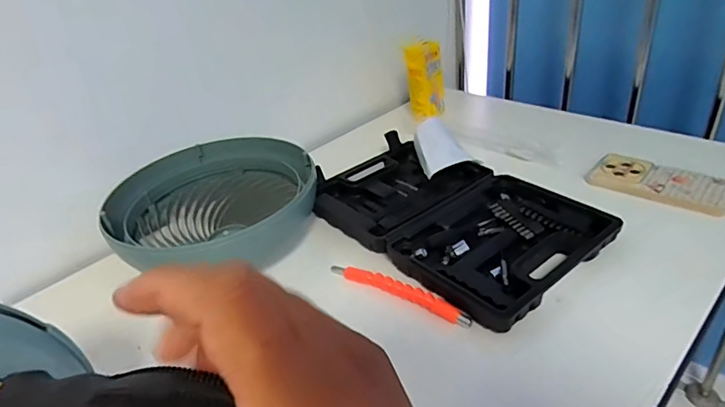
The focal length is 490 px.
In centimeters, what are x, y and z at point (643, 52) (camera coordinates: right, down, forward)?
(48.9, -26.3, 85.2)

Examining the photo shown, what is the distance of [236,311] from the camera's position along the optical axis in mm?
124

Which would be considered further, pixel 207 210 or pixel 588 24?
pixel 588 24

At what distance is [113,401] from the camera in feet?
0.49

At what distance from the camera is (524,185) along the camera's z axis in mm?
636

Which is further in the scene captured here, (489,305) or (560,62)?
(560,62)

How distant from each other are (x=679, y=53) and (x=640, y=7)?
129mm

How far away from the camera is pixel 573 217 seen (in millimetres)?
561

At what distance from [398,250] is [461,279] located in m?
0.08

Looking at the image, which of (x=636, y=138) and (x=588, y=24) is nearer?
(x=636, y=138)

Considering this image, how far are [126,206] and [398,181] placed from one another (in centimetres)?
35.8

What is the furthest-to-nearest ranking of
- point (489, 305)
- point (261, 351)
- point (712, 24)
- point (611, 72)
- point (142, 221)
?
1. point (611, 72)
2. point (712, 24)
3. point (142, 221)
4. point (489, 305)
5. point (261, 351)

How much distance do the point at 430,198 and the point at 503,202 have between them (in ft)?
0.33

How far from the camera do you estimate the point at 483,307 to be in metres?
0.47

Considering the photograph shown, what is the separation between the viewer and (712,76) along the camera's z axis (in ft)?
2.68

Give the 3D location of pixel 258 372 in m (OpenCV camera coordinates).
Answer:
(-0.026, 0.043, 0.123)

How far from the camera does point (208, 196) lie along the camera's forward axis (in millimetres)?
699

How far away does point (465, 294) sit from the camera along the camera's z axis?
0.48 meters

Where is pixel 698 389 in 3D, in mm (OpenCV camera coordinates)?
(745, 412, 1087)

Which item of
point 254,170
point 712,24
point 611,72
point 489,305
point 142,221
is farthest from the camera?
point 611,72

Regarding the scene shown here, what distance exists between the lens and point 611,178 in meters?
0.66

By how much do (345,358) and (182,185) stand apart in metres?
0.60

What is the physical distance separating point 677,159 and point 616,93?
21.2cm
